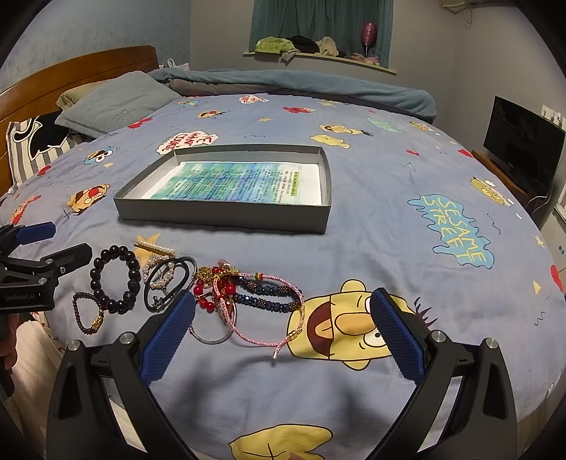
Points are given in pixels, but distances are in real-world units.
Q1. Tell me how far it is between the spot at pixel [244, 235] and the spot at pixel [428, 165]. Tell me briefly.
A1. Looks like 18.3 inches.

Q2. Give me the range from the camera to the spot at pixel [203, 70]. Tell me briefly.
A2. 73.0 inches, roughly.

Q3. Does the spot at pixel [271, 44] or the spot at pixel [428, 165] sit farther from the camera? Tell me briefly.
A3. Looks like the spot at pixel [271, 44].

